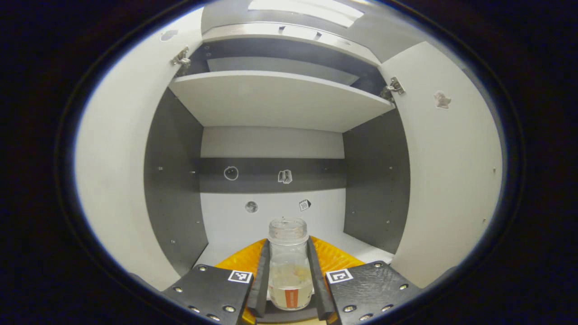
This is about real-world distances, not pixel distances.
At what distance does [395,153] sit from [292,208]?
1.207 feet

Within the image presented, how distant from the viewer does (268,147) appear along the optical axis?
46.1cm

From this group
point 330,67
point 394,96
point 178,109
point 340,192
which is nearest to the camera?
point 178,109

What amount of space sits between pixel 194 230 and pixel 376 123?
64.0cm

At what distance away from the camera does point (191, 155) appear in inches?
13.29

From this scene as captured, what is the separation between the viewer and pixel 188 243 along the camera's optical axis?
239 mm

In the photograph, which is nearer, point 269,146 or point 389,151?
point 389,151

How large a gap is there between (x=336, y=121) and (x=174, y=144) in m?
0.461

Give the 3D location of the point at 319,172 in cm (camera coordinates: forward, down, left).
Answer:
(49.7, 2.9, -10.6)

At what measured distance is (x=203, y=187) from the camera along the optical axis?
39.4 cm

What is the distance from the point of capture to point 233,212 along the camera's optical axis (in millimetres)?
409

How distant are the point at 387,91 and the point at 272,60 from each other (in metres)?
0.347

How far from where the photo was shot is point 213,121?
38.9 cm

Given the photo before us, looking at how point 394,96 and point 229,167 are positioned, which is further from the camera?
point 229,167

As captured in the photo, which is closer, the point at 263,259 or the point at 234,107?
the point at 263,259

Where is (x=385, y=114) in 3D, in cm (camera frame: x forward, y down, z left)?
(32.6, -16.8, -28.0)

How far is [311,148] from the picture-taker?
1.640ft

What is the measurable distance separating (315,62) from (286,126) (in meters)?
0.264

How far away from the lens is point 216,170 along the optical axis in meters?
0.410

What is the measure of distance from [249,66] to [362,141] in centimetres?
46.2

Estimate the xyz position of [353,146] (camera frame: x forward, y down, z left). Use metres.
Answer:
(0.483, -0.076, -0.236)

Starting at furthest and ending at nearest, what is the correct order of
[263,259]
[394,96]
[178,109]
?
1. [394,96]
2. [178,109]
3. [263,259]

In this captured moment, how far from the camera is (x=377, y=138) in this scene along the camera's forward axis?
367mm
